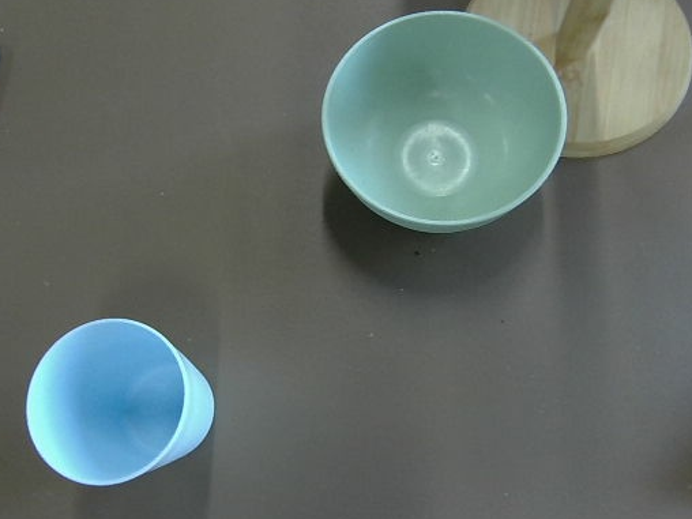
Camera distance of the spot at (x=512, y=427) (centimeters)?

35.2

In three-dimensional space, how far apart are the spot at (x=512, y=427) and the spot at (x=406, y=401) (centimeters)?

6.1

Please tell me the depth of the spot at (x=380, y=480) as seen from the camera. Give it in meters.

0.348

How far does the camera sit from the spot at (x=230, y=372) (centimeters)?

37.4

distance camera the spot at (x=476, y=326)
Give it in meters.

0.371

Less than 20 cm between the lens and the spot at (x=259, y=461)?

no

